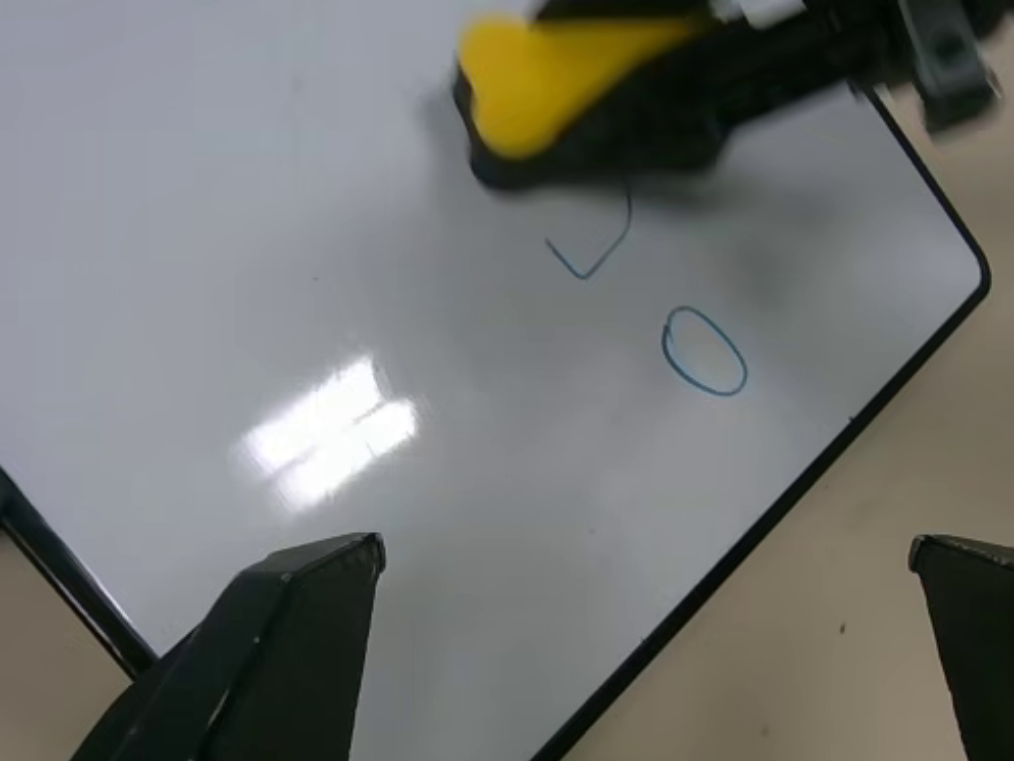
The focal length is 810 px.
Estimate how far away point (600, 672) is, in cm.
17.7
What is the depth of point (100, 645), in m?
0.139
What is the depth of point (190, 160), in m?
0.161
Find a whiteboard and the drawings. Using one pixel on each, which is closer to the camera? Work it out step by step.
Whiteboard: at (241, 243), depth ≈ 16.2 cm
Drawings: at (706, 351), depth ≈ 21.4 cm
Depths: 16.2 < 21.4
Answer: whiteboard
